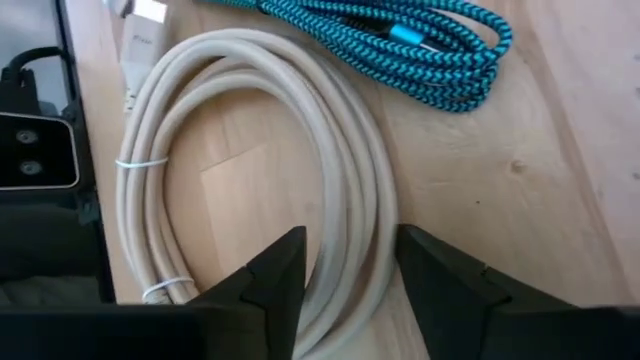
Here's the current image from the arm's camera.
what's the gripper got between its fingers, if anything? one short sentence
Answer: the gripper's fingers are around one side of the pale cable.
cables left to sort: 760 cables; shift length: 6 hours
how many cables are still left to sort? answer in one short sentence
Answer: there are 760 cables left to sort.
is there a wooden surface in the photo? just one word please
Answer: yes
depth of the coil at (345, 170)
Answer: 10.6 centimeters
Between the coil at (345, 170) and point (24, 110), what's the distance?
Answer: 20.2 centimeters
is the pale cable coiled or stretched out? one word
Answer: coiled
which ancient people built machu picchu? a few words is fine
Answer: the inca
